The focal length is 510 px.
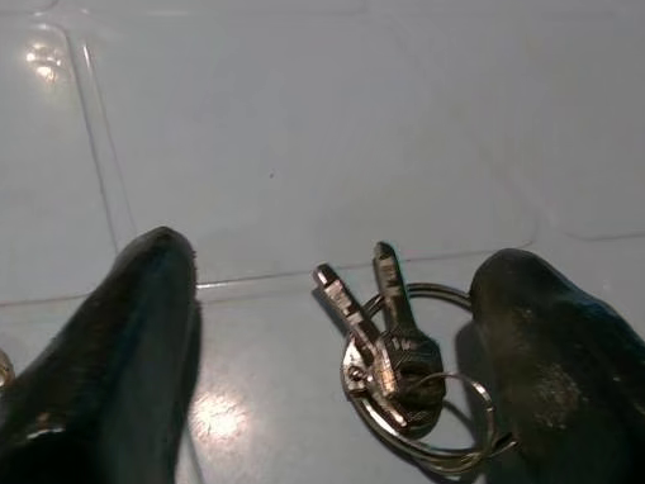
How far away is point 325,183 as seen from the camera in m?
0.140

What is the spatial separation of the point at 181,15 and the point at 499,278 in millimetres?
149

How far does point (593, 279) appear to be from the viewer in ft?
0.435

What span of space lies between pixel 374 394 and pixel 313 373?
1.3cm

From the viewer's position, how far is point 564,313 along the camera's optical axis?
74 mm

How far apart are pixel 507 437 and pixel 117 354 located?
7.5 cm

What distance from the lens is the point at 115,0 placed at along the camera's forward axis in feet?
0.598

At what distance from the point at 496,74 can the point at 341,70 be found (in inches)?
2.25

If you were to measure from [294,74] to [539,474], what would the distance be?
13.6 centimetres

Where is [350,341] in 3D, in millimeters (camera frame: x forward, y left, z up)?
(109, -6, -21)

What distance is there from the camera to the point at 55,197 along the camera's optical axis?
0.409ft

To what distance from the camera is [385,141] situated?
15.5cm

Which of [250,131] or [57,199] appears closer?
[57,199]

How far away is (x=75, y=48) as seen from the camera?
163mm

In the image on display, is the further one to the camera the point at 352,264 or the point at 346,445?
the point at 352,264

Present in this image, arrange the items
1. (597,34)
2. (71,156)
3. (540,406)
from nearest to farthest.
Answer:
(540,406) < (71,156) < (597,34)

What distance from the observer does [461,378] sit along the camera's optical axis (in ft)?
0.344

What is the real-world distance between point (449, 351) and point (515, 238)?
4.2 centimetres

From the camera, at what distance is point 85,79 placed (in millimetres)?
155

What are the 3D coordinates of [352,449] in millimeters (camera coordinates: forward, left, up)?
(96, -6, -39)

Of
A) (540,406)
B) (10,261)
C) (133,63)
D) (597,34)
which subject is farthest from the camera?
(597,34)

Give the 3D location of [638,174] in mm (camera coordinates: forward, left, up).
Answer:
(162, -98, 21)
